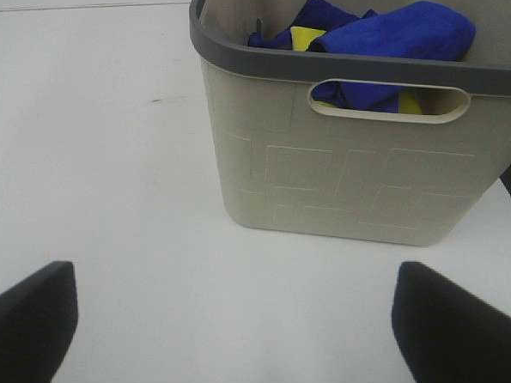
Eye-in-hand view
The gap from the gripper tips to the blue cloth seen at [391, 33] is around 36.8 cm.
